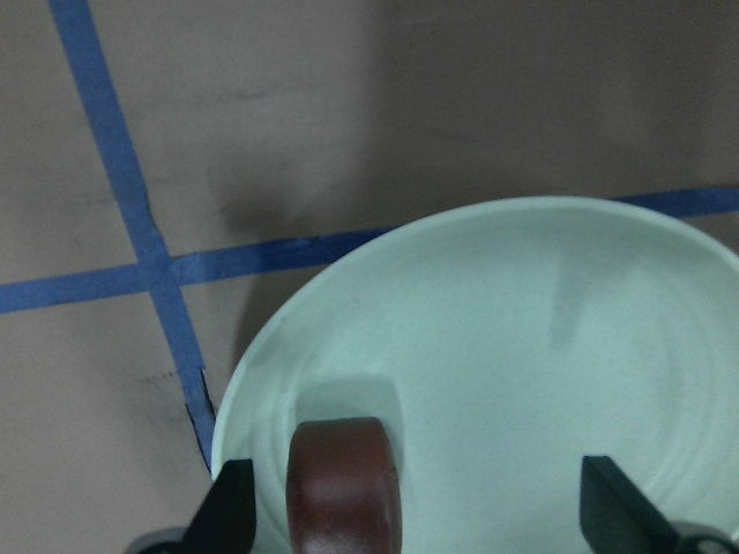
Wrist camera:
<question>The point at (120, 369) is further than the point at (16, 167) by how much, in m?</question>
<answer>0.031 meters, approximately.</answer>
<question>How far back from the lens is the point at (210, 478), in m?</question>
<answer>The depth is 0.210 meters.</answer>
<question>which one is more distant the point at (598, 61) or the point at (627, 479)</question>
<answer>Probably the point at (598, 61).</answer>
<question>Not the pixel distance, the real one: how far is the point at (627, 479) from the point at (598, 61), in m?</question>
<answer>My estimate is 0.113 meters.</answer>
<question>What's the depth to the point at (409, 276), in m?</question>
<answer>Estimated at 0.171 meters.</answer>
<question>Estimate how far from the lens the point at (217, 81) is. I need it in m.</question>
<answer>The depth is 0.149 meters.</answer>
